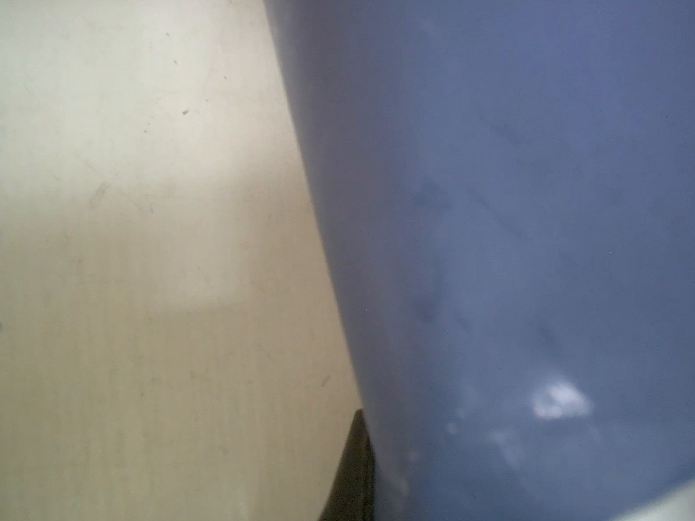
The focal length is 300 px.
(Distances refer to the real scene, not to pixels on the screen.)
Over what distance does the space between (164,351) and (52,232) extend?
52 millimetres

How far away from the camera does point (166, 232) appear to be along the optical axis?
0.354 feet

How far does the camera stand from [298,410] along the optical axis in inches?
4.17

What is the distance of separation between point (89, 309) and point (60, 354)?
0.015 meters

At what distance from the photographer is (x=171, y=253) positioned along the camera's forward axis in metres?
0.107

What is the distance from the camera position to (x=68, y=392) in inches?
4.02

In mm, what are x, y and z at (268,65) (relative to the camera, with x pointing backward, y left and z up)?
(-116, 30, 70)

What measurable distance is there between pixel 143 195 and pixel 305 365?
79mm

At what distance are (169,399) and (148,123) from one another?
0.293 feet

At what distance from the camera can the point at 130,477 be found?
0.331 ft

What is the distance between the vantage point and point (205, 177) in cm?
11.0

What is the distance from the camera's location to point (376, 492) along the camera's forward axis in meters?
0.068

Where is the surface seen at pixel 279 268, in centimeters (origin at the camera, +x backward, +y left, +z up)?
(-10.9, 2.4, -0.3)

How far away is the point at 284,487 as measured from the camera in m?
0.104

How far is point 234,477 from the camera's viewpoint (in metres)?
0.103

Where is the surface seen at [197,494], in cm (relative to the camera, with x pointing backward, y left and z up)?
(-10.2, 4.9, -7.2)

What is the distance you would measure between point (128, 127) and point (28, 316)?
0.066 meters

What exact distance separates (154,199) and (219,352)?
5.4cm
